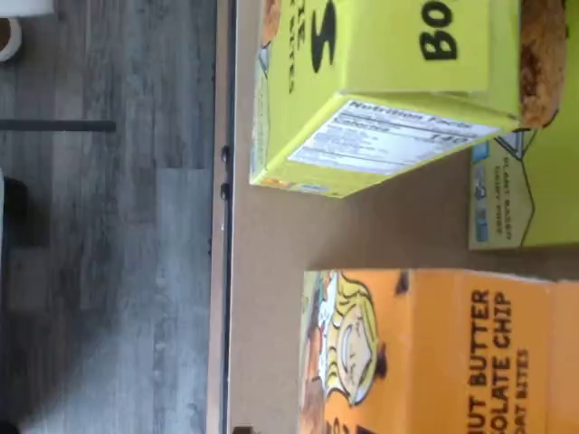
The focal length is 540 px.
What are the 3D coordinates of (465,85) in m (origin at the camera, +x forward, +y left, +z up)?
(0.127, -0.039, 0.033)

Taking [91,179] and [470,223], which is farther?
[91,179]

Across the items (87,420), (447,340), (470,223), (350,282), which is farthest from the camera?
(87,420)

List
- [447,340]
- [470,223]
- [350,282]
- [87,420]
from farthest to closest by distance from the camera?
[87,420]
[470,223]
[350,282]
[447,340]

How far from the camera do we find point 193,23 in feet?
3.303

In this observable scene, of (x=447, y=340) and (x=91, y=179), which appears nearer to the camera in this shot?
(x=447, y=340)

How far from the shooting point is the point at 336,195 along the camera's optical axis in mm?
273

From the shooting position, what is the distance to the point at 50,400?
0.914 metres

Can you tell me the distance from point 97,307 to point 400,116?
0.895 m

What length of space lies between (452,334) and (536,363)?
0.85 inches

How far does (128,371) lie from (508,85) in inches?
36.00

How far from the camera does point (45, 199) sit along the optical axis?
0.939m

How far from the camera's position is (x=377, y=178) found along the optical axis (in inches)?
8.64

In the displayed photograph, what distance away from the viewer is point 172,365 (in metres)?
0.949

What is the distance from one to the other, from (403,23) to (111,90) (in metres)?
0.936

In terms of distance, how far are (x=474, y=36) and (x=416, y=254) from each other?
0.546 ft

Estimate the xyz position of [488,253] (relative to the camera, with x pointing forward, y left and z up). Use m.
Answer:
(0.287, -0.100, -0.014)

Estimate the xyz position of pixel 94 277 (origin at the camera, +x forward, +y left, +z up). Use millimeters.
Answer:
(940, 348, -86)

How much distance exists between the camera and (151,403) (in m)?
0.938

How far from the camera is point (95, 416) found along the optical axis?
922mm

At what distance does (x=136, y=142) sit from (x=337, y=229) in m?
0.774

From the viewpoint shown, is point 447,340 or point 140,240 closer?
point 447,340

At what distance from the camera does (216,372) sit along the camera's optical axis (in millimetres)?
892
